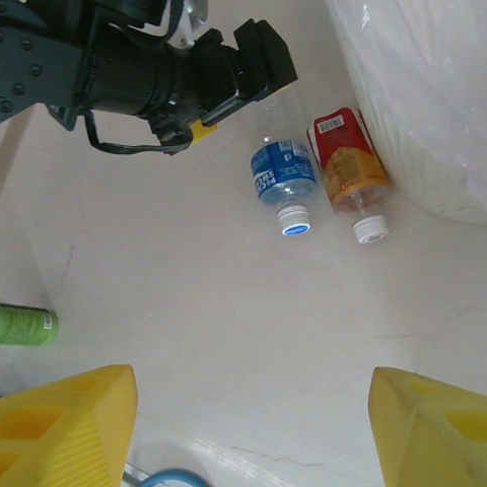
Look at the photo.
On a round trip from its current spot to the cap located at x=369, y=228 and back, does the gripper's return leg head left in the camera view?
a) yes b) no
a
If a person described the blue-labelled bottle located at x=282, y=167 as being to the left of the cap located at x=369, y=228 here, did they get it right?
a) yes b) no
a
